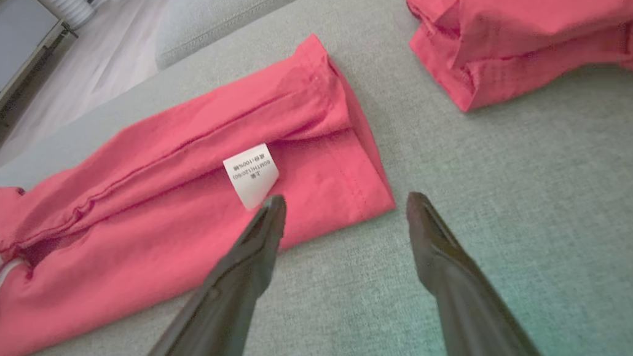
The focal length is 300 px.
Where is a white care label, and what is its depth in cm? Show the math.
Position in the image: (251, 173)
Opposite edges: (234, 186), (276, 167)
Size in the image = sqrt((276 - 234)^2 + (186 - 167)^2) = 46 px
True size ≈ 2.5 cm
Depth = focal length * true size / size in the image = 300 * 2.5 / 46 = 16.3 cm
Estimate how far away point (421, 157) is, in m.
0.161
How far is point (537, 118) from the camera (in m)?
0.150
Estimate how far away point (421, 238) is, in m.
0.086
